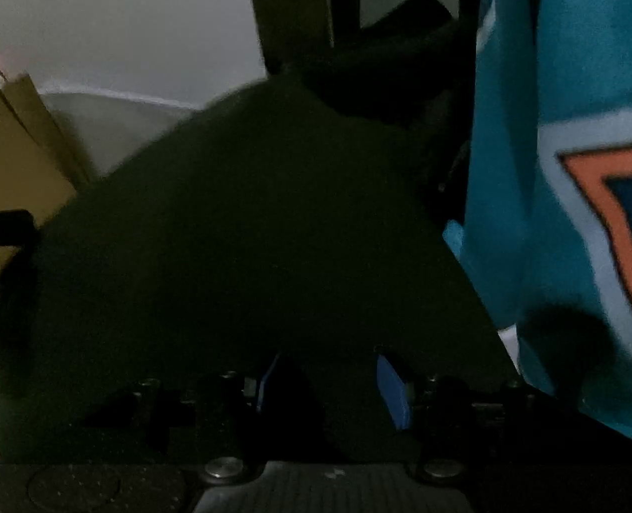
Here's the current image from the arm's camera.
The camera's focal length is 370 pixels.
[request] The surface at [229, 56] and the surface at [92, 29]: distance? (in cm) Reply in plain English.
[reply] The surface at [229, 56] and the surface at [92, 29] sit about 13.3 cm from each other.
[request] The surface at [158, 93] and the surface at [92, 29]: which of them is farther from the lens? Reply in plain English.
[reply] As for the surface at [158, 93] and the surface at [92, 29], the farther away is the surface at [158, 93].
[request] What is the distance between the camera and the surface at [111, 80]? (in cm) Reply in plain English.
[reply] From where the picture was taken, the surface at [111, 80] is about 27.2 cm away.
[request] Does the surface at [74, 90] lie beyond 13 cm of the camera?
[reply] yes
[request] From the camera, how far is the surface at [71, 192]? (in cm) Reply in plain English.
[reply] The distance from the camera to the surface at [71, 192] is 30.7 cm.
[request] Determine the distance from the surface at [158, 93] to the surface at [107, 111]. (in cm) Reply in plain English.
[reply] A string stretched from the surface at [158, 93] to the surface at [107, 111] would measure 5.1 cm.
